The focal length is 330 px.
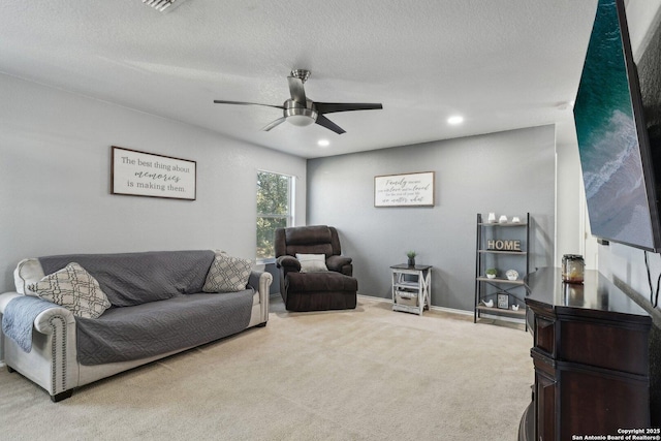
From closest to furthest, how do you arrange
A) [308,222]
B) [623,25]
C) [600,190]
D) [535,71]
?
[623,25], [600,190], [535,71], [308,222]

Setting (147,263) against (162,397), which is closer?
(162,397)

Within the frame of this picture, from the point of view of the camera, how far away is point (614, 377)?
3.50ft

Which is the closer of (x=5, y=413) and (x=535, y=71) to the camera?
(x=5, y=413)

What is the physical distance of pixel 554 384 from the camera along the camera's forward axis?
3.80 ft

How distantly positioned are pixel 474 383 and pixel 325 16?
269 centimetres

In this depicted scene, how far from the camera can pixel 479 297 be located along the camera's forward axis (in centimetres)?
424

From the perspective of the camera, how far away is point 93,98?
126 inches

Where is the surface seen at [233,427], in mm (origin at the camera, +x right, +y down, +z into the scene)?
(-558, 1194, 1893)

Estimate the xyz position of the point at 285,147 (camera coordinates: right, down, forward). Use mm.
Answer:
(-705, -1151, 5141)

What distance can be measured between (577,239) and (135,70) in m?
5.82

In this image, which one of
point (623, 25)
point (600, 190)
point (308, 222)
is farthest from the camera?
point (308, 222)

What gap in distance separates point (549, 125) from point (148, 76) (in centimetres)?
431

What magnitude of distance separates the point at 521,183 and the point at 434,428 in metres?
3.28

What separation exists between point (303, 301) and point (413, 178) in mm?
2392

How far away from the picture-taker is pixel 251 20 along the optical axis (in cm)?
198

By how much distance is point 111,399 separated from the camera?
7.22 feet

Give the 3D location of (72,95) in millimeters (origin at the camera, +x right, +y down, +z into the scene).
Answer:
(-2410, -1169, 3062)

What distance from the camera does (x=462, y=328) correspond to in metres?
3.73

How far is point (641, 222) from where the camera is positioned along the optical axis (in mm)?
1040

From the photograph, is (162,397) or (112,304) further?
(112,304)

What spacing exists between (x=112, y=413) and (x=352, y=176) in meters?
4.34

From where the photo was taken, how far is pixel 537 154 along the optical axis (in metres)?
3.99
